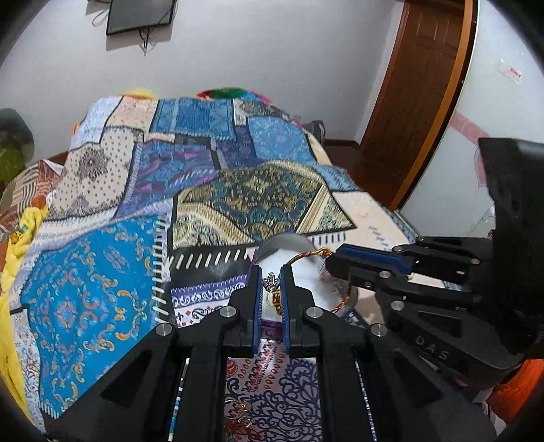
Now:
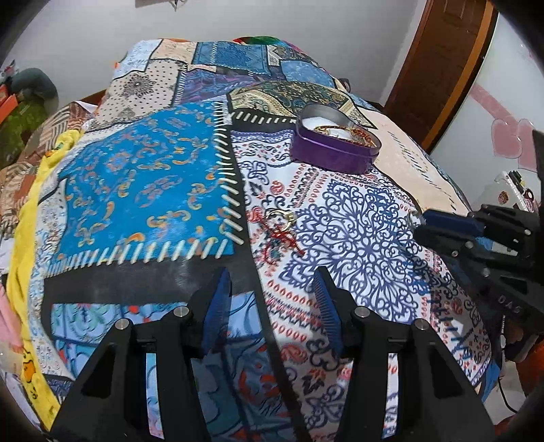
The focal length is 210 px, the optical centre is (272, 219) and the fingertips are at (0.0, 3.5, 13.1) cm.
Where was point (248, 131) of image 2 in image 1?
[191, 284]
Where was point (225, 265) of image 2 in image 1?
out of view
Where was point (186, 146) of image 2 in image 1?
[126, 306]
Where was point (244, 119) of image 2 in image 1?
[187, 265]
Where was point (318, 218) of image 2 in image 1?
[274, 405]
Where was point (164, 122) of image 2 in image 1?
[103, 258]
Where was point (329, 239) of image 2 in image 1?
[286, 426]
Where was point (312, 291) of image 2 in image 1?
out of view
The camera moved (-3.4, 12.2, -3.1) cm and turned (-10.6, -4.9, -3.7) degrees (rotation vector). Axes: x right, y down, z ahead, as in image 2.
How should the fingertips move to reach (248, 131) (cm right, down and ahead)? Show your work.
Match in image 1: (191, 284)
Lens distortion: too large to triangulate
Depth ≈ 22.2 cm
Right of the camera ≈ -2.8 cm
Down from the camera ≈ -10.0 cm
Offset = (right, down, depth) - fingertips = (-2.8, -10.0, 22.2) - (0.0, 3.5, 13.1) = (-2.8, -13.5, 9.1) cm
Would the fingertips close on that exact spot? no
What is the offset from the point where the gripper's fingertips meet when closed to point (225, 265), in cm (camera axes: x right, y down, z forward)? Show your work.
Match in image 1: out of view, so can't triangulate
Depth ≈ 13.7 cm
Right of the camera = (x - centre x) · depth / focal length = (225 - 272) · 13.7 / 210 = -3.1 cm
Down from the camera = (y - centre y) · depth / focal length = (265 - 219) · 13.7 / 210 = 3.0 cm
Offset = (right, down, depth) - fingertips = (-3.1, 3.0, 13.7) - (0.0, 3.5, 13.1) = (-3.1, -0.5, 0.6) cm
Would the fingertips close on that exact spot? maybe
